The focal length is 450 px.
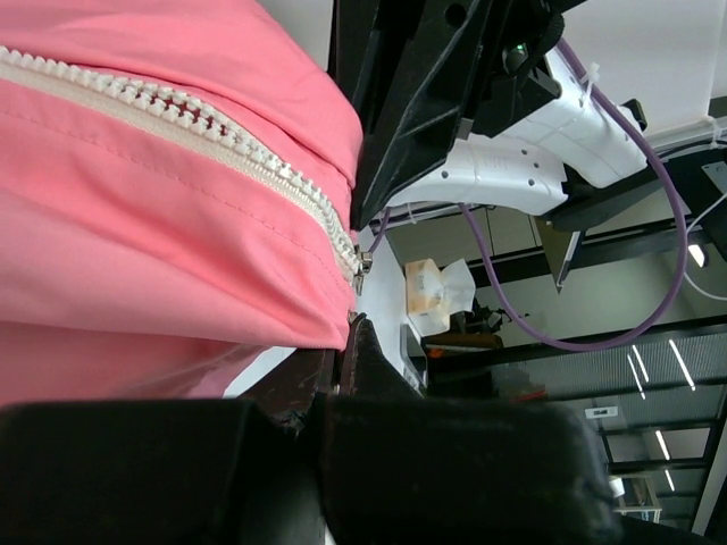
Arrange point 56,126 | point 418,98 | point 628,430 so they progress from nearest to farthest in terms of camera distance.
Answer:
point 56,126 < point 418,98 < point 628,430

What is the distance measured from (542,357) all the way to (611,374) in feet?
2.174

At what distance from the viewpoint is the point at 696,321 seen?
398.4 centimetres

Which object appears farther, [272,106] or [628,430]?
[628,430]

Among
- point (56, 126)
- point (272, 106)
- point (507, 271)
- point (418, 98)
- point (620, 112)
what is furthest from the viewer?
point (507, 271)

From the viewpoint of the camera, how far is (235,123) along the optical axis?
0.391 feet

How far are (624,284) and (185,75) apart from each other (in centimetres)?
445.2

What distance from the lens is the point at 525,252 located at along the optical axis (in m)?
3.617

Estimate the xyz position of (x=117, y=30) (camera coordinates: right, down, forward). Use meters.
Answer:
(-0.064, -0.064, 0.114)

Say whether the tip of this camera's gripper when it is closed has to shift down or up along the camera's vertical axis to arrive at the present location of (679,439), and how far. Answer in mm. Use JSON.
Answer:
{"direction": "down", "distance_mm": 1575}

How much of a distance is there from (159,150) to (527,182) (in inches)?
16.07

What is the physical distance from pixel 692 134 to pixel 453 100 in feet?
2.226

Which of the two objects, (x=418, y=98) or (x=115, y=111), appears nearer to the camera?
(x=115, y=111)

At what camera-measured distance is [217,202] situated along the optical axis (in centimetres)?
11.5

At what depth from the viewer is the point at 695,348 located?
13.323 feet

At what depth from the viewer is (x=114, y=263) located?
0.104 metres

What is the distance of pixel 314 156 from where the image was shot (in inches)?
5.60

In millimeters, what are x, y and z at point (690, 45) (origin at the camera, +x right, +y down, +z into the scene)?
(440, -311, 596)

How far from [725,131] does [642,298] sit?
3.843 metres

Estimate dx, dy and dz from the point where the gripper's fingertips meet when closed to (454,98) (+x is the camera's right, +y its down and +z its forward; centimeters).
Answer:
(4.2, -8.8, 2.7)

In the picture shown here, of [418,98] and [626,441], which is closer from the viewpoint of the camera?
[418,98]

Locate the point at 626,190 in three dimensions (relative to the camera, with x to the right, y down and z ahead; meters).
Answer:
(0.260, -0.085, 0.437)

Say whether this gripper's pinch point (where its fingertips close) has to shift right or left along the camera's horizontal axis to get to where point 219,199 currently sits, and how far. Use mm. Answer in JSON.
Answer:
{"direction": "left", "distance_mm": 31}

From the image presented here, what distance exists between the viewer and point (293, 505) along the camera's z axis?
2.47 inches

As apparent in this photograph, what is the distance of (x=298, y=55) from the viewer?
0.144 metres

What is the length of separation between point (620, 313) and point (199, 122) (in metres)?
4.572

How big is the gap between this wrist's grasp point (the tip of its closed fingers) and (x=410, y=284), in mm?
823
